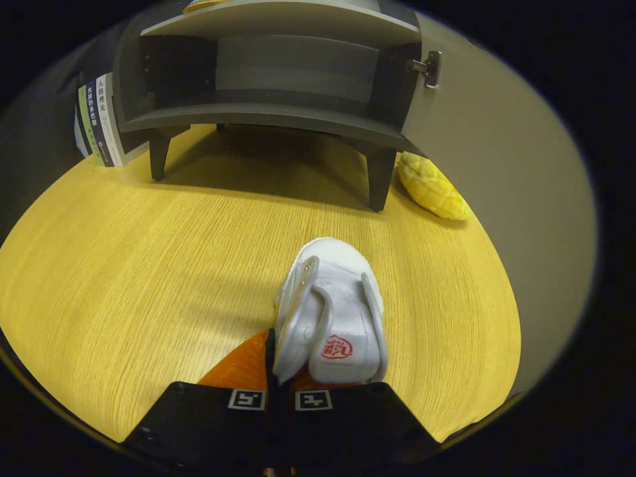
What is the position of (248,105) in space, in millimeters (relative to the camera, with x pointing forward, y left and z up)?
(196, 72, 179)

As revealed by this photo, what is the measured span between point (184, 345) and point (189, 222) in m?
0.158

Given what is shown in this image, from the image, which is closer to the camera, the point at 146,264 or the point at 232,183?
the point at 146,264

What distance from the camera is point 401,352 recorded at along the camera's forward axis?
166 millimetres

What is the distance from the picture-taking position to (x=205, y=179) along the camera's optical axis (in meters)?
0.276

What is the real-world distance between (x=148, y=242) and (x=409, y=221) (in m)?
0.335

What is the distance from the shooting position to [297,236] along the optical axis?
23.1cm

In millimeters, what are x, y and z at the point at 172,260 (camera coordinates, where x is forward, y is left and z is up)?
(183, 146, -25)

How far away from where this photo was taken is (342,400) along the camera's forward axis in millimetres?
60

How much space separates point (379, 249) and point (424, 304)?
8.8 cm

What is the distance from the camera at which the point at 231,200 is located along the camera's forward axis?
0.253m

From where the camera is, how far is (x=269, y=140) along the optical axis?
14.95 inches

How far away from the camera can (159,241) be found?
7.65 inches

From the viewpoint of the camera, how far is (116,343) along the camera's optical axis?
107 mm

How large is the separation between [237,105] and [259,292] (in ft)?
0.767

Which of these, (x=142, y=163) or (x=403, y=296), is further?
(x=142, y=163)

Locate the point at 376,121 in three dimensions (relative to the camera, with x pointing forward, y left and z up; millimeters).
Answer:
(219, -76, 159)

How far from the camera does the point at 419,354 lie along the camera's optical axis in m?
0.165

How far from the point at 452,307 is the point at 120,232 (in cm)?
41.6

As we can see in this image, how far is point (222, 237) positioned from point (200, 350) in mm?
133
